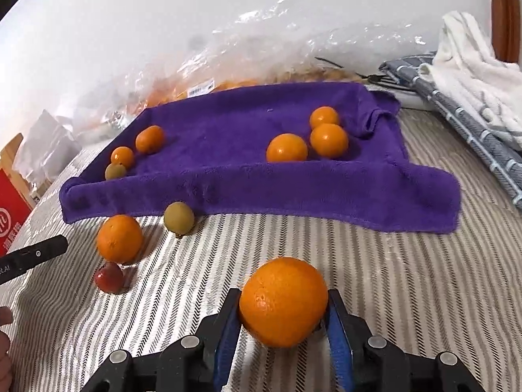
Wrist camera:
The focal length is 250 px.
1. How wide is the large orange @ (284, 298) from the gripper's point of view?
about 3.6 cm
2. Tell me which of the reddish fruit @ (109, 277) and the large orange @ (284, 298) sits nearer to the lens.
the large orange
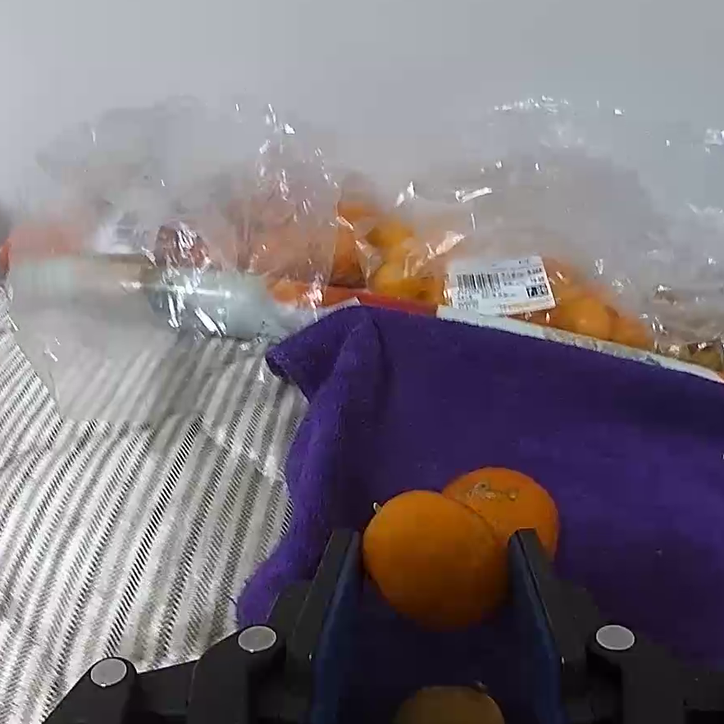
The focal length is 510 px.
3. How wide is the orange @ (434, 561) from the gripper's point of view?
about 2.9 cm
4. Tell me which of the orange @ (434, 561) and the purple towel sits nearer to the lens.
the orange
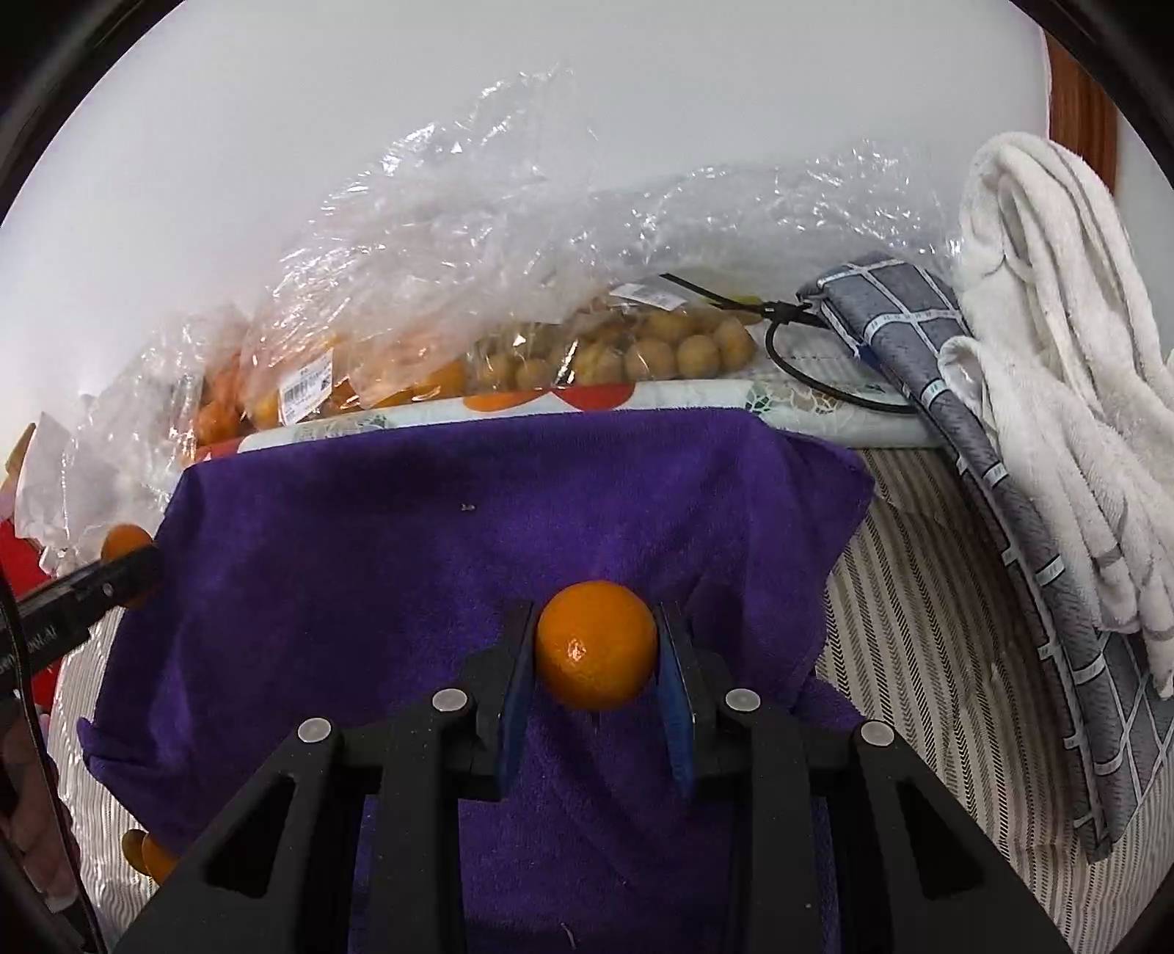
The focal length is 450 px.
5. How wide is the larger orange @ (596, 630) from the gripper's point of view?
about 2.8 cm
6. Tell me which of the grey checked cloth and the larger orange @ (596, 630) sits nearer to the lens.
the larger orange
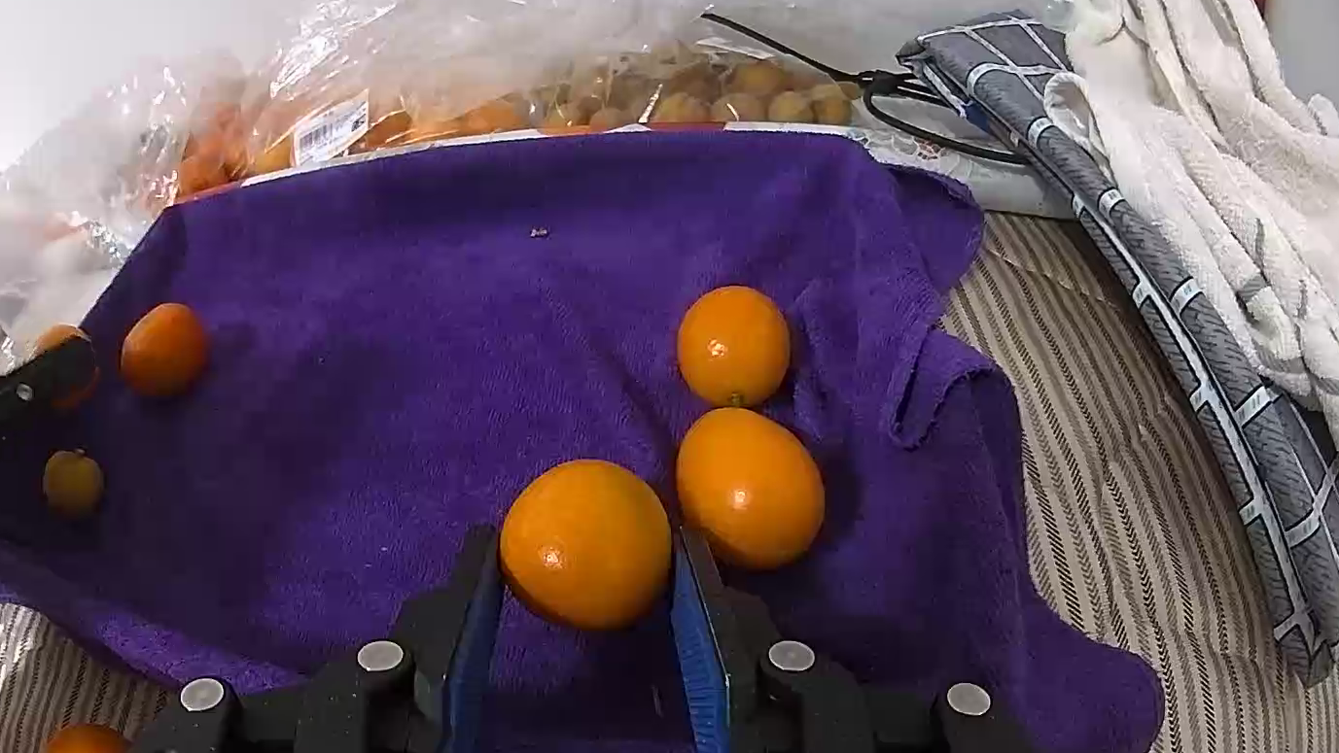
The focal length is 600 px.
7. Tell me which of the purple towel and the large orange @ (586, 537) sits nearer to the lens.
the large orange
